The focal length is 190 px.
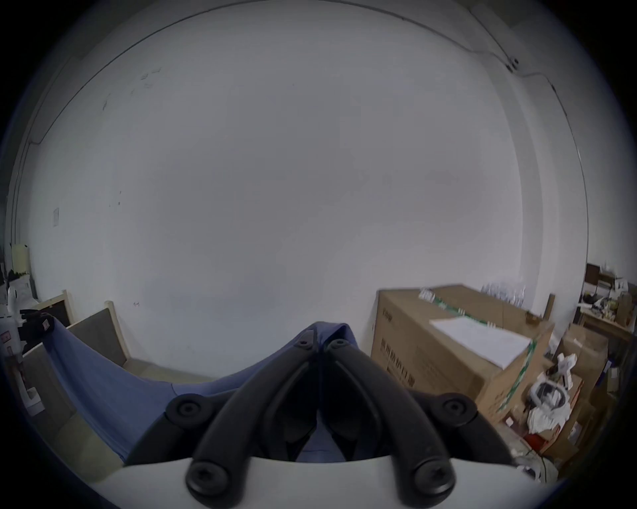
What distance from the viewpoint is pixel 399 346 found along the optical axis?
57.8 cm

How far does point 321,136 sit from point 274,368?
0.841m

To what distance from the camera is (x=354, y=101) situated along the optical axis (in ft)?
2.261

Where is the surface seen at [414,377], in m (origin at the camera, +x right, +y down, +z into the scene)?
(0.300, 0.387, 0.459)

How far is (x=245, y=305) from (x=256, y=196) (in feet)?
1.518

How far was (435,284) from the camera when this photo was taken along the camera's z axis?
0.845 m

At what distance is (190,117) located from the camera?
0.598 meters

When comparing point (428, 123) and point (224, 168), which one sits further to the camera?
point (428, 123)

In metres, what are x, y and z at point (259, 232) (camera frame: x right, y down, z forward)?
(-0.235, -0.091, 0.727)

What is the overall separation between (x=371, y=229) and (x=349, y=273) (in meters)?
0.212

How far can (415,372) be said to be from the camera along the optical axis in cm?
45.7

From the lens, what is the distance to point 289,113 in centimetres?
66.7

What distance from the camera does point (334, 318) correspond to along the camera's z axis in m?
0.822

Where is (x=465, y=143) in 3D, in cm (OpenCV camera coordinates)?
(88.1, -66.9, 76.8)

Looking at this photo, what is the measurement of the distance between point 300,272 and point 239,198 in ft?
1.292

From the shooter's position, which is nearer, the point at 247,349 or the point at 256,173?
the point at 256,173

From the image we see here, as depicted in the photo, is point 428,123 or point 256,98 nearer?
point 256,98

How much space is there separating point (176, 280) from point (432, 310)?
3.509 feet

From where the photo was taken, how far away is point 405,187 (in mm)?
773

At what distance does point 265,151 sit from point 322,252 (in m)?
0.487

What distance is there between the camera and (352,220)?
0.769 metres
